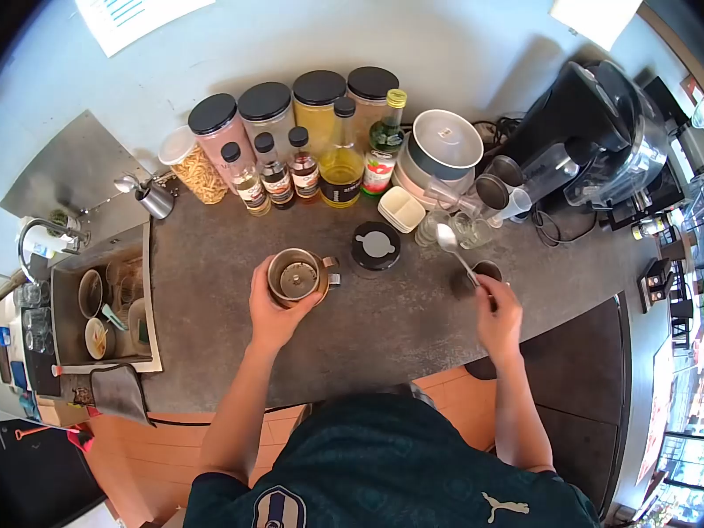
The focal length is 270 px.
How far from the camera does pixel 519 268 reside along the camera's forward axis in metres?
0.573

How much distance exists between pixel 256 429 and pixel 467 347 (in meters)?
0.449

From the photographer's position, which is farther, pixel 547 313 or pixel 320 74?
pixel 547 313

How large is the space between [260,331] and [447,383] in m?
1.264

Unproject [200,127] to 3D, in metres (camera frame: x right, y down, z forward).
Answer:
(-0.251, -0.227, 0.354)

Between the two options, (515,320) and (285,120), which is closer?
(515,320)

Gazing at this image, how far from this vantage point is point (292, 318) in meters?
0.388

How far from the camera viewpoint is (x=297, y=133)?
37.8cm

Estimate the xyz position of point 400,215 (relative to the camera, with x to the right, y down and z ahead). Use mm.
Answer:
(97, -99, 537)

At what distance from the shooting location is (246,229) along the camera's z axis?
563 millimetres

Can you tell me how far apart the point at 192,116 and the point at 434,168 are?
0.469m

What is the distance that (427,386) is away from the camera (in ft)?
4.258

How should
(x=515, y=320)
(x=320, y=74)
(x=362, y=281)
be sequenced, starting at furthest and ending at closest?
(x=362, y=281)
(x=320, y=74)
(x=515, y=320)

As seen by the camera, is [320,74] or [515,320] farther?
[320,74]

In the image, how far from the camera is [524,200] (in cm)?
48.9

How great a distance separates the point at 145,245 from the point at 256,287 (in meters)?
0.401

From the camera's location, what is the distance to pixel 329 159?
449mm

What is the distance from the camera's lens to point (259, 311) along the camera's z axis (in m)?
0.383

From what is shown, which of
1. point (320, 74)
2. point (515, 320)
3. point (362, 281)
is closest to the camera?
point (515, 320)

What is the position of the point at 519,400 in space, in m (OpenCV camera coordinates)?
(0.249, 0.202, 0.309)

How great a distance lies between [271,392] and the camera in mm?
483

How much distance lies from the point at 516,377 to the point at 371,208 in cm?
44.8

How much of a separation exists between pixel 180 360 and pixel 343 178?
53.9 centimetres
